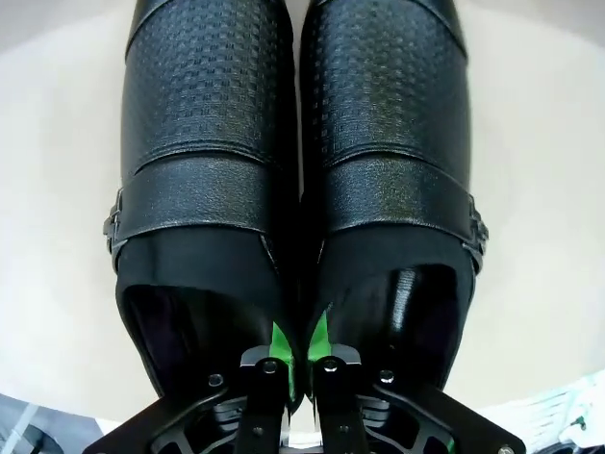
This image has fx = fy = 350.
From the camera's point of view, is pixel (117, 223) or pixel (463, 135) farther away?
pixel (463, 135)
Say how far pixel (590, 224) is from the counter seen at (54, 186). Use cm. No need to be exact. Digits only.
39
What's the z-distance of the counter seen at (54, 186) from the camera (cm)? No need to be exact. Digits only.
18
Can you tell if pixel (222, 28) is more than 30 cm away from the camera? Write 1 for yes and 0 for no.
0
